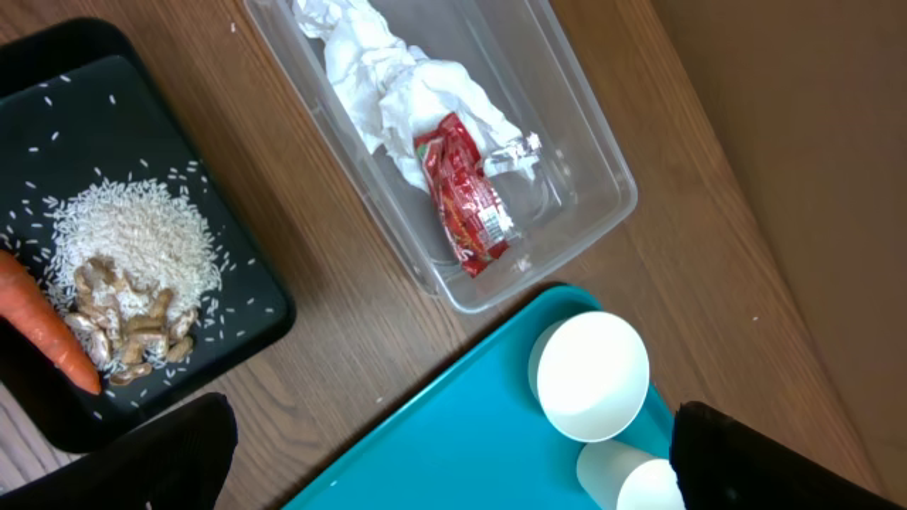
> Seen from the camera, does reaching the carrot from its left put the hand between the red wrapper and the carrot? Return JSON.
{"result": "no"}
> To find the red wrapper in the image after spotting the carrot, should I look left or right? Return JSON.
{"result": "right"}
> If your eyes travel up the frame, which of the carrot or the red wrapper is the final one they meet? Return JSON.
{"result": "the red wrapper"}
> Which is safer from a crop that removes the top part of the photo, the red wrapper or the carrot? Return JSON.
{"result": "the carrot"}
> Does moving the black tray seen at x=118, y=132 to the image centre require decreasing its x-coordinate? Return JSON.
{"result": "no"}
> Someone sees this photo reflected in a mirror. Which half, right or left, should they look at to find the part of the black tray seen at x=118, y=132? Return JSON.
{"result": "right"}
